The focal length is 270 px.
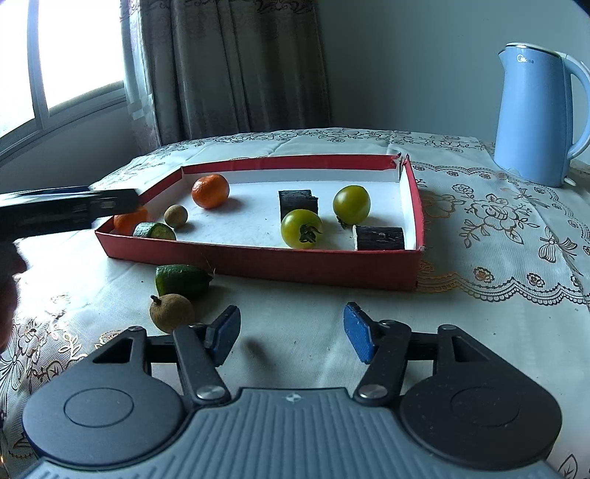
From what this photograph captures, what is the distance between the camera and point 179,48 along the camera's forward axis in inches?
26.65

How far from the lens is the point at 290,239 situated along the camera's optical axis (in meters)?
0.22

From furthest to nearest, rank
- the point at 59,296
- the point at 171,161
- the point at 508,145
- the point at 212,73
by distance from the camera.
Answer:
the point at 212,73
the point at 171,161
the point at 508,145
the point at 59,296

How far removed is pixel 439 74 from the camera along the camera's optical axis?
828mm

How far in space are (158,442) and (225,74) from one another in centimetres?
107.6

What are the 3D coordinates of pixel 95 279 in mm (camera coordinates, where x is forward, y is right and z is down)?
(230, -205, 35)

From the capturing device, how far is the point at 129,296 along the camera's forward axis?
0.672ft

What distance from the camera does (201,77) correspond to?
792 mm

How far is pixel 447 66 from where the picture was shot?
2.585ft

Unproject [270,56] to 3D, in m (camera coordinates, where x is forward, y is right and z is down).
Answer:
(0.988, -0.101, -0.817)

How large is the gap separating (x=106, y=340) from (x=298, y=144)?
473mm

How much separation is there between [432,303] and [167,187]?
0.36m

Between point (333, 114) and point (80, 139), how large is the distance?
115.0cm

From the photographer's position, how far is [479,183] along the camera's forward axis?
12.29 inches

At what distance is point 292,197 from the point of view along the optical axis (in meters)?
0.24

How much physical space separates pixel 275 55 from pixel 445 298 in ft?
4.08

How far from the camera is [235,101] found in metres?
0.92

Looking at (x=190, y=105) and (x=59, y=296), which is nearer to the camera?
(x=59, y=296)

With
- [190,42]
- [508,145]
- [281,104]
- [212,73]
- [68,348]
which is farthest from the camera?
[281,104]

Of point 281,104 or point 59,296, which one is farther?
point 281,104

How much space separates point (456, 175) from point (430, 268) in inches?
8.95

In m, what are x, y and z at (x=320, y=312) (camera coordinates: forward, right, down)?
(0.174, 0.017, 0.043)

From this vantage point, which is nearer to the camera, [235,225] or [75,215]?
[75,215]
